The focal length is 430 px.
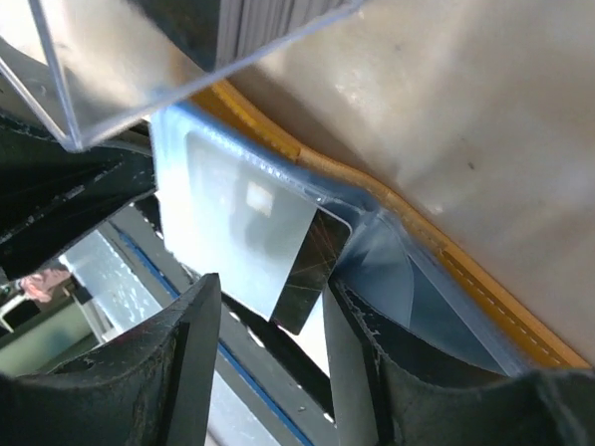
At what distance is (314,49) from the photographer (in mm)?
102

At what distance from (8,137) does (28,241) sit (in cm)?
4.1

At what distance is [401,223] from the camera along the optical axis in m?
0.11

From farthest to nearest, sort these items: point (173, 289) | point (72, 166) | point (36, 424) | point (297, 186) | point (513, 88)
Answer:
1. point (173, 289)
2. point (72, 166)
3. point (297, 186)
4. point (513, 88)
5. point (36, 424)

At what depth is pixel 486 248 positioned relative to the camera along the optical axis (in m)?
0.10

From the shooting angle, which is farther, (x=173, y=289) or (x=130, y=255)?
(x=130, y=255)

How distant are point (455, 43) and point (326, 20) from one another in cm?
2.4

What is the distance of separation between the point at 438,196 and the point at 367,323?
0.109 feet

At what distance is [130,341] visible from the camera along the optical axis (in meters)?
0.09

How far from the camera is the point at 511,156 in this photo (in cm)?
8.2

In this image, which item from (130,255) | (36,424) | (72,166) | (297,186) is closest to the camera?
(36,424)

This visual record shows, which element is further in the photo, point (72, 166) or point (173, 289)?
point (173, 289)

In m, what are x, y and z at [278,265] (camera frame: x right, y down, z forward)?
(-0.006, 0.014, 0.143)

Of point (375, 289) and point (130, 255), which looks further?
point (130, 255)

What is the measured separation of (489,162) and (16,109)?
0.11 metres

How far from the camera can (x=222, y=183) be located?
13.0 centimetres

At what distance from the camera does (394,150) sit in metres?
0.10

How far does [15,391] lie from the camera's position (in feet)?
0.12

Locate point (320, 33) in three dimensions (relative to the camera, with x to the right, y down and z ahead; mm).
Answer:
(5, -43, 98)

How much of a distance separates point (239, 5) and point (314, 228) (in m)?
0.07

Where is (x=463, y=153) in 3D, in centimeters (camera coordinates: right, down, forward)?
(3.4, -1.4, 8.9)

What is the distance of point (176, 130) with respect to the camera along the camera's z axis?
12.4 centimetres

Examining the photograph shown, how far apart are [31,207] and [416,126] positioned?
11.7 cm
